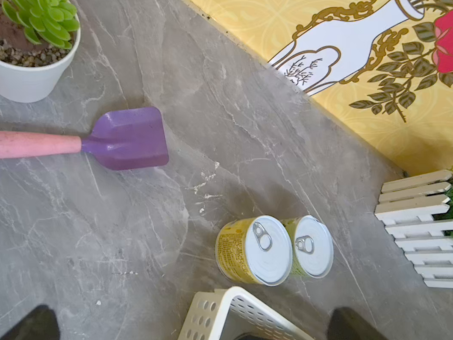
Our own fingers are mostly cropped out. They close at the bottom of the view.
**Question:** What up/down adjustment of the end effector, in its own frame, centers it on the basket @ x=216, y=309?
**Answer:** Down: 15.3 cm.

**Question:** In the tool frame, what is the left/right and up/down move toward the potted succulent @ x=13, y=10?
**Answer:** Left: 13.2 cm and up: 8.5 cm.

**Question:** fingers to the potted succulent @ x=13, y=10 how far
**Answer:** Around 23.8 cm.

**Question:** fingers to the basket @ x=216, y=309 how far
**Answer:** Around 19.6 cm.

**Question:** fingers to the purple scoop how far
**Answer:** Around 26.5 cm.

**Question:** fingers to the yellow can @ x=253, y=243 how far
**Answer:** Around 25.3 cm.

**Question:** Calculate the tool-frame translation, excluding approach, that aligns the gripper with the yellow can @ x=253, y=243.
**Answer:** Right: 7.6 cm and down: 14.4 cm.

